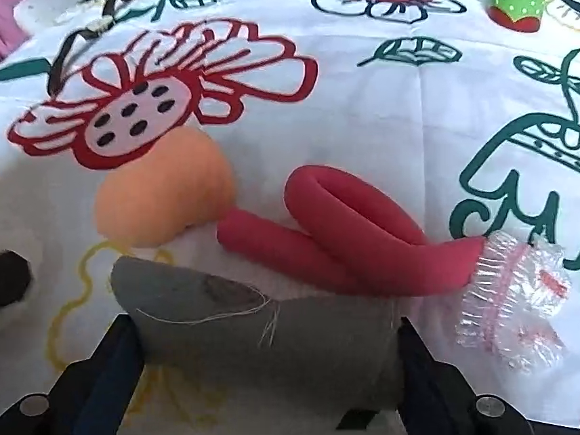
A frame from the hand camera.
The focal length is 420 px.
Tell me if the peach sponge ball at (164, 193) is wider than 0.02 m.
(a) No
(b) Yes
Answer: (b) Yes
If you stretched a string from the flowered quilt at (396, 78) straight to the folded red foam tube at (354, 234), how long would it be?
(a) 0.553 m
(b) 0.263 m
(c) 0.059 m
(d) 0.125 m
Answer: (d) 0.125 m
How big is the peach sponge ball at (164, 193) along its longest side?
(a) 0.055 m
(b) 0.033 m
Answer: (a) 0.055 m
